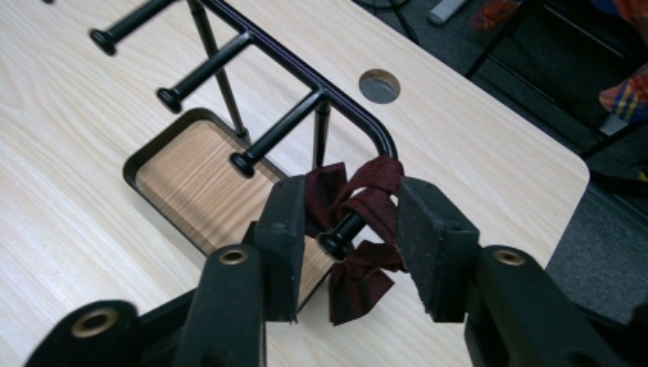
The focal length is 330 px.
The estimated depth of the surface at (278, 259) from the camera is 7.3 centimetres.
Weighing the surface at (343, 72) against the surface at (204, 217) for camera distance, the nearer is the surface at (204, 217).
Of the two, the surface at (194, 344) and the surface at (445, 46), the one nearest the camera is the surface at (194, 344).
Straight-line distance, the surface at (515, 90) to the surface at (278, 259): 134.6 centimetres.
